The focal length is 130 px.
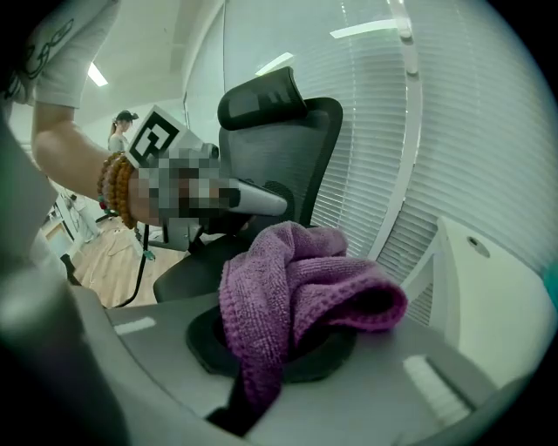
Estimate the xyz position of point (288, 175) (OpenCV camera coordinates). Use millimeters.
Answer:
(41, -146, 422)

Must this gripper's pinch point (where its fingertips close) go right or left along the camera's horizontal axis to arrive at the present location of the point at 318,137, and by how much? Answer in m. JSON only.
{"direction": "right", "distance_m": 0.135}

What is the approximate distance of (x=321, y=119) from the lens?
1.070ft

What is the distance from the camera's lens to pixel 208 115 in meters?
1.356

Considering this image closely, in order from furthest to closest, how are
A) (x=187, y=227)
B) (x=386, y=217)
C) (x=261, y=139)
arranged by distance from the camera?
1. (x=261, y=139)
2. (x=386, y=217)
3. (x=187, y=227)

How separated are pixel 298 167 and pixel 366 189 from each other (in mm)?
230

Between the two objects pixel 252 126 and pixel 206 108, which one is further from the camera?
pixel 206 108

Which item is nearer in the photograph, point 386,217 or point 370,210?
point 386,217

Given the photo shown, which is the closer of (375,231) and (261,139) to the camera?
(375,231)

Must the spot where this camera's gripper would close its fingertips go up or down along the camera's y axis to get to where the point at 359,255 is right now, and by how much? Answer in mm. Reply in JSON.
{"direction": "down", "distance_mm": 90}

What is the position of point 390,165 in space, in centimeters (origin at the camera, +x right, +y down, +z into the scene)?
(31.9, -15.0, 28.5)

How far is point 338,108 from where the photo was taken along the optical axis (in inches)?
11.50

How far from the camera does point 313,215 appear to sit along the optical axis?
591 millimetres

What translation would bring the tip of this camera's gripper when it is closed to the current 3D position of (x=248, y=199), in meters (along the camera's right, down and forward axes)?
(-0.022, -0.075, 0.030)

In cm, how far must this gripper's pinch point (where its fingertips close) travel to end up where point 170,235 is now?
13.1

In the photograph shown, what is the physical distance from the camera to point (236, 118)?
427 millimetres

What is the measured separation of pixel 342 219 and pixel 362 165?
20.8 cm

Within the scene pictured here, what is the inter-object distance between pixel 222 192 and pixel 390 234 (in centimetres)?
46.7

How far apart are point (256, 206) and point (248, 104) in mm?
453

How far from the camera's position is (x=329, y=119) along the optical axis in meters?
0.315

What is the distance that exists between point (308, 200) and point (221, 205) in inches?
12.75

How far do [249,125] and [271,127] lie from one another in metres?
0.101

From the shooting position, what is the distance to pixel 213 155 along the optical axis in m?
0.154

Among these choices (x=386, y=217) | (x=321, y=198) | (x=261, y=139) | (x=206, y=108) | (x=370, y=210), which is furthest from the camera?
(x=206, y=108)

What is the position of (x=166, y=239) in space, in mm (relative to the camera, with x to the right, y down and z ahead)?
(-137, 25, 138)

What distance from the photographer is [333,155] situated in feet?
1.360

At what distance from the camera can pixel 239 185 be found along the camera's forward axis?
0.133 metres
